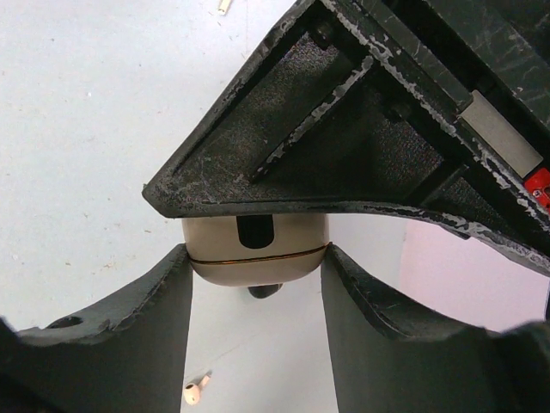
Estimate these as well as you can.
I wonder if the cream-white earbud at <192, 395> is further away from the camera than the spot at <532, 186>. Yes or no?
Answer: Yes
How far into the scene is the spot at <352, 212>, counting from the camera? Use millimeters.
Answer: About 113 millimeters.
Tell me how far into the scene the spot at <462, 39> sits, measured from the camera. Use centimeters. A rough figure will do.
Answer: The camera is 9 centimeters from the spot at <462, 39>.
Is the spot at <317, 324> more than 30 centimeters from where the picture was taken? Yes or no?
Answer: Yes
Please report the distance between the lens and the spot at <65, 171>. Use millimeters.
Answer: 240 millimeters, roughly.
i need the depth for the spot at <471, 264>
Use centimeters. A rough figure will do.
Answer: It's 61 centimeters away.
